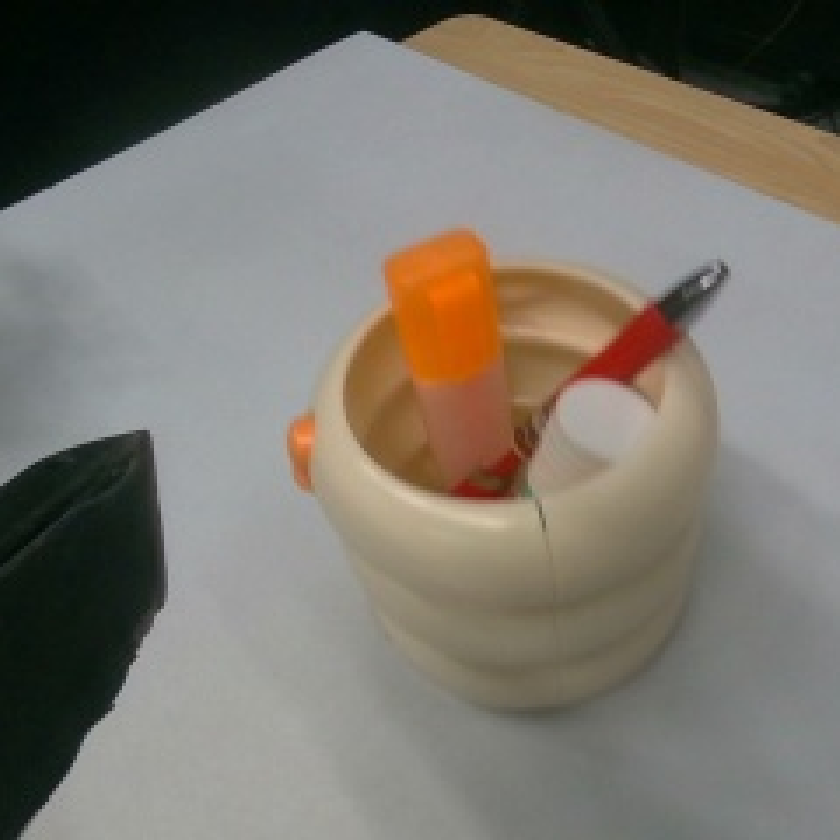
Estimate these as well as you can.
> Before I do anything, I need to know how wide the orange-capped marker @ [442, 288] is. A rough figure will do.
26 mm
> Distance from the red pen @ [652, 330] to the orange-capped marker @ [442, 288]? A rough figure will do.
51 mm
